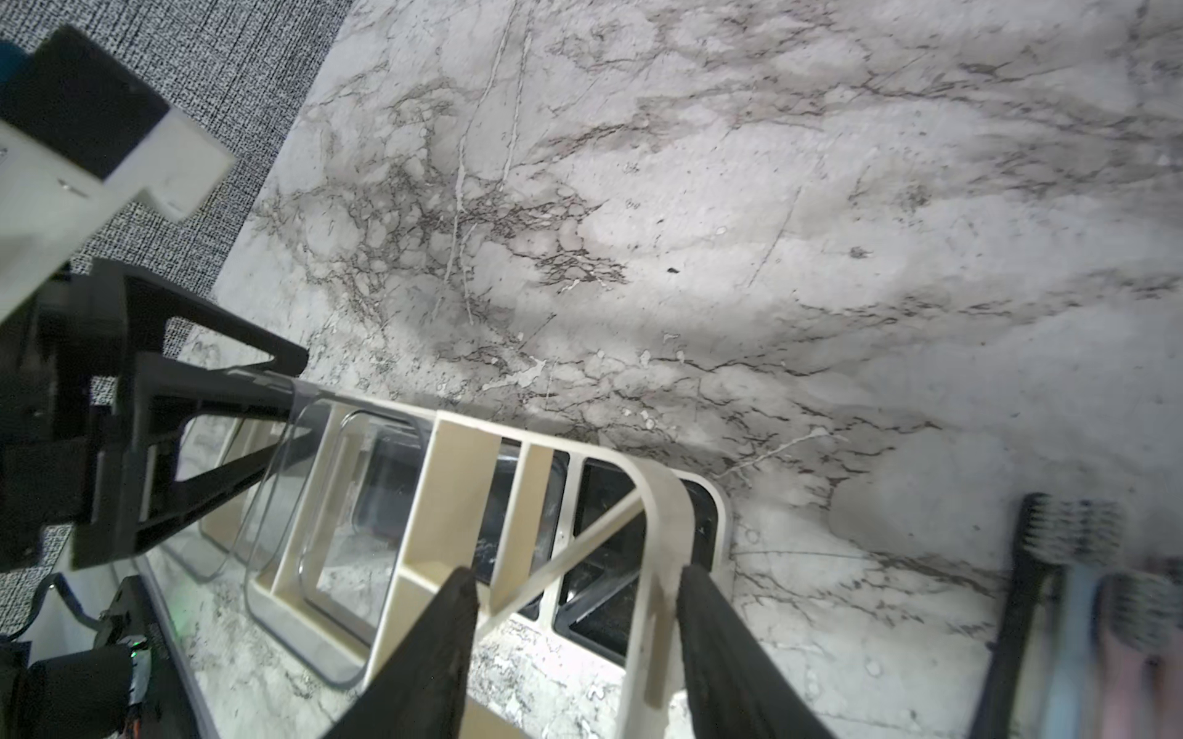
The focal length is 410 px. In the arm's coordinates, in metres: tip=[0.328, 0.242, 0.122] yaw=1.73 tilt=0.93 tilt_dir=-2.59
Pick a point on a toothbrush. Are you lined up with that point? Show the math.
Toothbrush: at (1061, 688)
Going straight down, the gripper lands at: (690, 563)
Error right in the picture ≈ 0.113 m
Error up in the picture ≈ -0.029 m
Picture right, in the arm's axes = (cos(yaw), sin(yaw)) = (cos(1.73), sin(1.73)) = (-0.159, 0.987)
Picture up, in the arm's axes = (-sin(yaw), cos(yaw)) = (-0.987, -0.159)
Move = error right × picture right + error up × picture up = 0.113 × (-0.159, 0.987) + (-0.029) × (-0.987, -0.159) = (0.011, 0.116) m
New position = tip + move = (0.328, 0.242) + (0.011, 0.116) = (0.339, 0.358) m
Length of the move = √(0.011² + 0.116²) = 0.117 m
Lined up (within 0.02 m)? 0.117 ≥ 0.02, so no
